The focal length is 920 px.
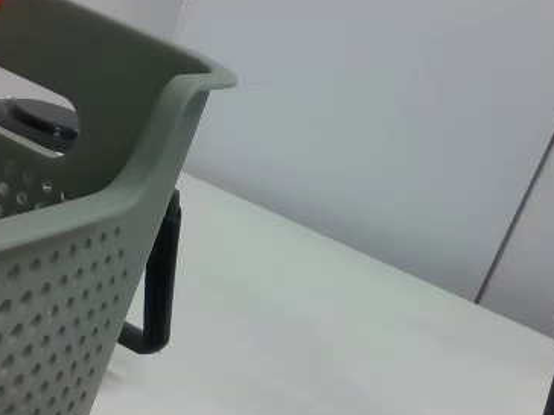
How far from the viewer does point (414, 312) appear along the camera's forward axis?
805 mm

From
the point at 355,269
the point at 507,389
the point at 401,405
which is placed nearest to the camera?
the point at 401,405

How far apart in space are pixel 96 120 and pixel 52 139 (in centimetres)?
9.8

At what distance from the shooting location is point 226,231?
0.835m

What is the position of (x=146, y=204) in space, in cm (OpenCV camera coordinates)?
(-4.4, -0.1, 31.0)

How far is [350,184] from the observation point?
0.959 metres

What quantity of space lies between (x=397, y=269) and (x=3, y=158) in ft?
1.906

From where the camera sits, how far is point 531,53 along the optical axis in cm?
89.0

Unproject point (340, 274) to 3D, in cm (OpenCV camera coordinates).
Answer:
(5.7, 6.1, 83.7)

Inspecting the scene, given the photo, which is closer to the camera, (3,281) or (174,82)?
(3,281)

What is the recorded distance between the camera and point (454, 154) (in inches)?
36.45

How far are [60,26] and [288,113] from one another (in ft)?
1.946

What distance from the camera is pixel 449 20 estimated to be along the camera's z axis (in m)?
0.903

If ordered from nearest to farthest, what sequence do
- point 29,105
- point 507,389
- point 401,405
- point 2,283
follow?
point 2,283 < point 29,105 < point 401,405 < point 507,389

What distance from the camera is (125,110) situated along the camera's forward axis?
368 millimetres

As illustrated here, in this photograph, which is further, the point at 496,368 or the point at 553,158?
the point at 553,158

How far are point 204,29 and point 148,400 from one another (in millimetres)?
554

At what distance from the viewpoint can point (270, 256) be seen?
0.813 m

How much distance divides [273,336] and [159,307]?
0.168m

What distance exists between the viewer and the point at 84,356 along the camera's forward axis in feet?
1.045

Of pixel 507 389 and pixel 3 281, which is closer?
pixel 3 281

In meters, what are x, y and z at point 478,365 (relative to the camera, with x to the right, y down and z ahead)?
(0.158, 0.125, 0.734)

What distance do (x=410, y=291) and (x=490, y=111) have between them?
0.195m
